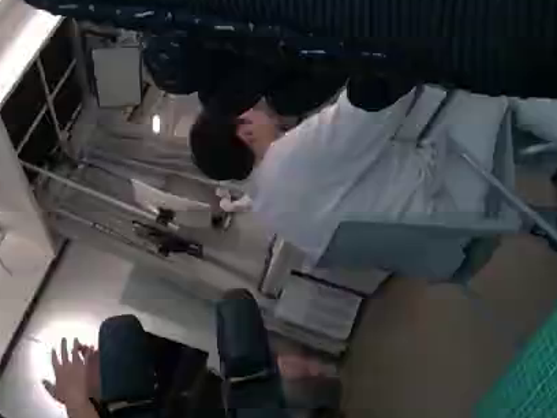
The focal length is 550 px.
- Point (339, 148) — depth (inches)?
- About 44.9 inches from the camera.
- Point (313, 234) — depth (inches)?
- 51.0 inches.
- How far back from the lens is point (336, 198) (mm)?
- Approximately 1227 millimeters.
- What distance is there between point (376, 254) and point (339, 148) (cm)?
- Looks like 30.9 centimeters.
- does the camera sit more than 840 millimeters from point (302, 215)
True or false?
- True.
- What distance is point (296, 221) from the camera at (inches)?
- Point (296, 221) sits about 50.6 inches away.
